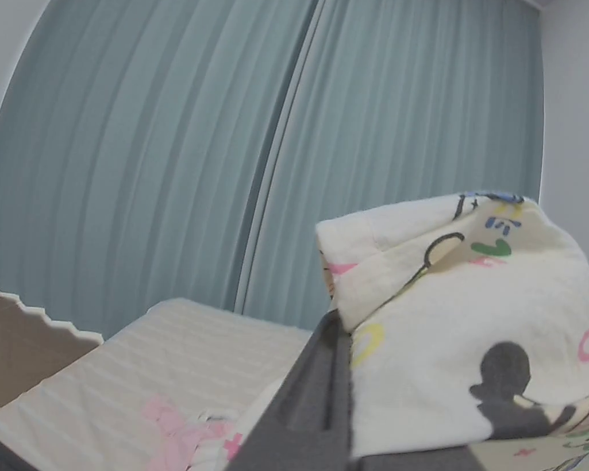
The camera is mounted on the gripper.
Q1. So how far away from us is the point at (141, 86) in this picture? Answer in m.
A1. Approximately 1.32 meters

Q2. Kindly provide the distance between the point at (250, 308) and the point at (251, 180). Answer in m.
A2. Approximately 0.62 meters

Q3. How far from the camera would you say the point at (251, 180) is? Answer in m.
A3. Approximately 1.41 meters

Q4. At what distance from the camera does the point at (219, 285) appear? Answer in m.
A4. Approximately 1.46 meters

